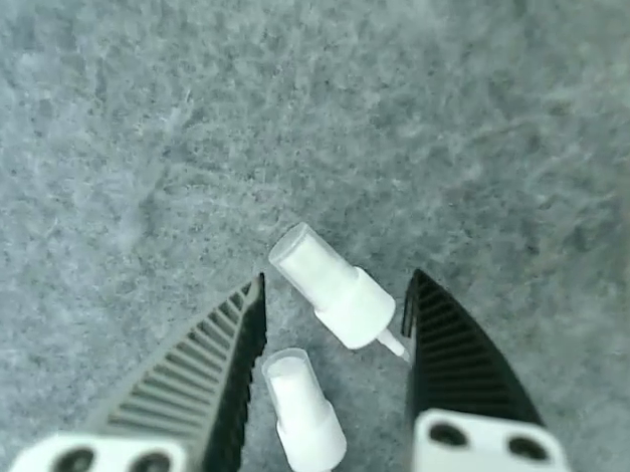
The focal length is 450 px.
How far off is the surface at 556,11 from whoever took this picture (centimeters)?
~14.5 centimeters
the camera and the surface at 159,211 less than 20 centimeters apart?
yes
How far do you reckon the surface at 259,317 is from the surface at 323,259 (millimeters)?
~26 millimeters
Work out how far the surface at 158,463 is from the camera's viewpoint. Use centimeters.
~7.0 centimeters
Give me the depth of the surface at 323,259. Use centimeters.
~13.3 centimeters
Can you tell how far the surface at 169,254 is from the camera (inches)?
~6.2 inches
